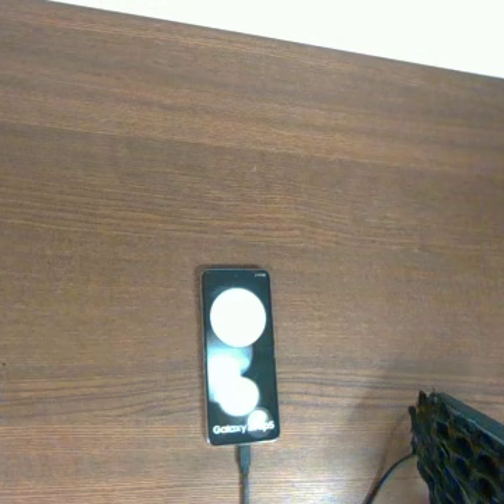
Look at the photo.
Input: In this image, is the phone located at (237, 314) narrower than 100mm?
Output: yes
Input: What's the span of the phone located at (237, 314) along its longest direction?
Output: about 165mm
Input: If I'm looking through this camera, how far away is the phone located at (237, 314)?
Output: about 449mm
